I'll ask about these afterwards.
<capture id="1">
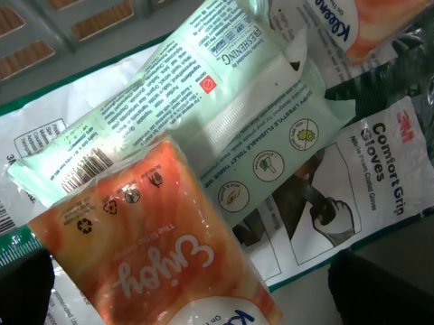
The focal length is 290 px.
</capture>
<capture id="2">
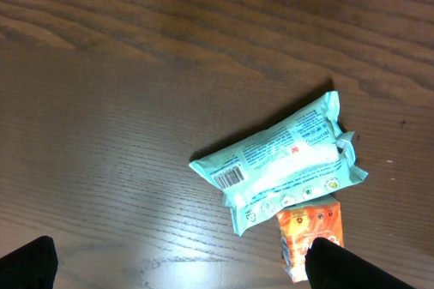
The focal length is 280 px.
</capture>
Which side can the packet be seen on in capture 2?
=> right
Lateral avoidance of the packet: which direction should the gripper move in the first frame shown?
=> right
